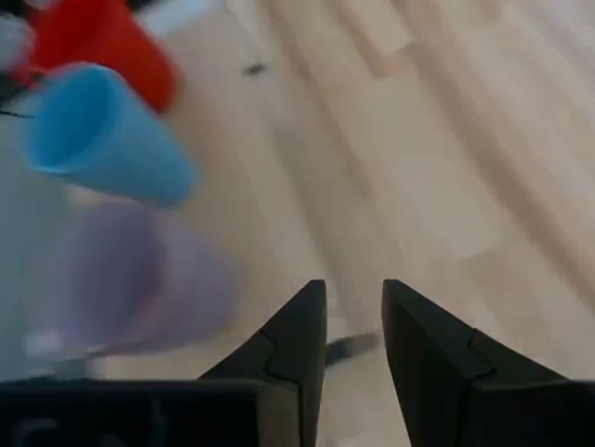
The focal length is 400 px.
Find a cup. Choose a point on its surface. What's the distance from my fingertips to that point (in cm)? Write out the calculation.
Where the fingertips would meet: pixel (363, 294), depth ≈ 10.9 cm
Cup: pixel (94, 154), depth ≈ 24.7 cm
Ahead = object depth − fingertip depth = 24.7 − 10.9 = 13.8 cm
Right of the fingertips ≈ -15.2 cm
Down from the fingertips ≈ -6.3 cm
Straight-line distance = √(ahead² + right² + down²) = √(13.8² + (-15.2)² + (-6.3)²) = 21.5 cm
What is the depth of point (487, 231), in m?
0.406
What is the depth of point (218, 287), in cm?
26.0
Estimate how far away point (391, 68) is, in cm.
50.0
